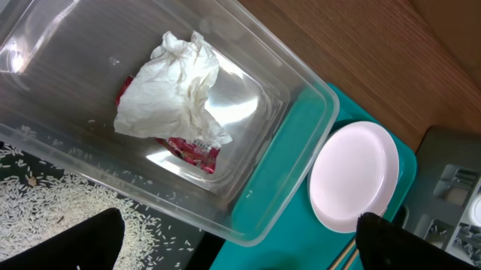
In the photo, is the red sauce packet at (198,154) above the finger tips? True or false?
True.
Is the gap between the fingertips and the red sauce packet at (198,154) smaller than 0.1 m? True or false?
False
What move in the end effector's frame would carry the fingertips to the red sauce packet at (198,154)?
Move 5.0 cm left, 6.8 cm down and 16.8 cm forward.
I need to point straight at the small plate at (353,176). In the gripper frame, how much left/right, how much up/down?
The alignment correction needed for the small plate at (353,176) in the gripper frame is 19.1 cm right and 17.5 cm down.
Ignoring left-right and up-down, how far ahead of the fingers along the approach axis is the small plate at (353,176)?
Approximately 27.3 cm.
